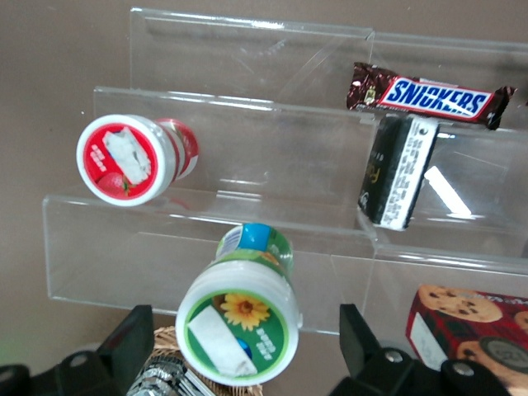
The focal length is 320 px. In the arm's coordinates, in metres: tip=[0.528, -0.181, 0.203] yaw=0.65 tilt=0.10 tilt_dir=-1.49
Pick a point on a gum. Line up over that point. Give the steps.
Gum: at (241, 325)
Spot straight below the gripper: (247, 307)
Error right in the image ≈ -0.001 m
Error up in the image ≈ 0.002 m
Image right, in the arm's axes = (cos(yaw), sin(yaw)) = (cos(0.65), sin(0.65)) = (0.796, 0.605)
Image up, in the arm's axes = (-sin(yaw), cos(yaw)) = (-0.605, 0.796)
Move = error right * image right + error up * image up = -0.001 * (0.796, 0.605) + 0.002 * (-0.605, 0.796) = (-0.002, 0.001) m
Goal = tip + move = (0.528, -0.181) + (-0.002, 0.001) = (0.526, -0.180) m
Length of the move = sqrt((-0.002)^2 + 0.001^2) = 0.002 m
Already lined up (within 0.02 m)? 0.002 < 0.02, so yes
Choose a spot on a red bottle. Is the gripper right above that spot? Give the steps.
Red bottle: at (131, 159)
Spot straight below the gripper: (247, 307)
Error right in the image ≈ -0.072 m
Error up in the image ≈ 0.069 m
Image right, in the arm's axes = (cos(yaw), sin(yaw)) = (cos(0.65), sin(0.65)) = (0.796, 0.605)
Image up, in the arm's axes = (-sin(yaw), cos(yaw)) = (-0.605, 0.796)
Move = error right * image right + error up * image up = -0.072 * (0.796, 0.605) + 0.069 * (-0.605, 0.796) = (-0.099, 0.011) m
Goal = tip + move = (0.528, -0.181) + (-0.099, 0.011) = (0.429, -0.170) m
Length of the move = sqrt((-0.099)^2 + 0.011^2) = 0.100 m
Lined up (within 0.02 m)? 0.100 >= 0.02, so no
